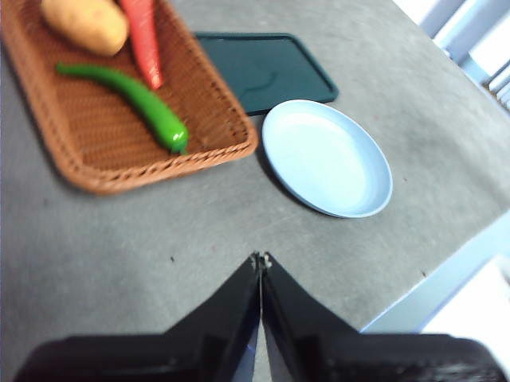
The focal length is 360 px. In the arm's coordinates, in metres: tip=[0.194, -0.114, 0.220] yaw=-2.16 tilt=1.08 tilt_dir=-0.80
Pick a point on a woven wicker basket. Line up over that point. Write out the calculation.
Woven wicker basket: pixel (120, 119)
Going straight down, the gripper lands: below the picture
Gap right in the picture ≈ -0.092 m
Gap up in the picture ≈ 0.254 m
Picture right, in the arm's axes = (cos(yaw), sin(yaw)) = (cos(-2.16), sin(-2.16)) = (-0.556, -0.831)
Picture up, in the arm's axes = (-sin(yaw), cos(yaw)) = (0.831, -0.556)
Move = gap right × picture right + gap up × picture up = -0.092 × (-0.556, -0.831) + 0.254 × (0.831, -0.556) = (0.262, -0.065) m
Goal = tip + move = (0.194, -0.114) + (0.262, -0.065) = (0.456, -0.179) m
Distance to move = √(0.262² + (-0.065)²) = 0.270 m
Lined up already (within 0.02 m)? 0.270 ≥ 0.02, so no
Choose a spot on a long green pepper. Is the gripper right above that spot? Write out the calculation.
Long green pepper: pixel (131, 99)
Going straight down, the gripper lands: below the picture
Gap right in the picture ≈ -0.085 m
Gap up in the picture ≈ 0.269 m
Picture right, in the arm's axes = (cos(yaw), sin(yaw)) = (cos(-2.16), sin(-2.16)) = (-0.556, -0.831)
Picture up, in the arm's axes = (-sin(yaw), cos(yaw)) = (0.831, -0.556)
Move = gap right × picture right + gap up × picture up = -0.085 × (-0.556, -0.831) + 0.269 × (0.831, -0.556) = (0.271, -0.079) m
Goal = tip + move = (0.194, -0.114) + (0.271, -0.079) = (0.465, -0.193) m
Distance to move = √(0.271² + (-0.079)²) = 0.282 m
Lined up (within 0.02 m)? 0.282 ≥ 0.02, so no
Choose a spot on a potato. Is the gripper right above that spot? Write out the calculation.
Potato: pixel (86, 24)
Going straight down, the gripper lands: below the picture
Gap right in the picture ≈ -0.146 m
Gap up in the picture ≈ 0.323 m
Picture right, in the arm's axes = (cos(yaw), sin(yaw)) = (cos(-2.16), sin(-2.16)) = (-0.556, -0.831)
Picture up, in the arm's axes = (-sin(yaw), cos(yaw)) = (0.831, -0.556)
Move = gap right × picture right + gap up × picture up = -0.146 × (-0.556, -0.831) + 0.323 × (0.831, -0.556) = (0.350, -0.058) m
Goal = tip + move = (0.194, -0.114) + (0.350, -0.058) = (0.544, -0.172) m
Distance to move = √(0.350² + (-0.058)²) = 0.355 m
Lined up (within 0.02 m)? 0.355 ≥ 0.02, so no
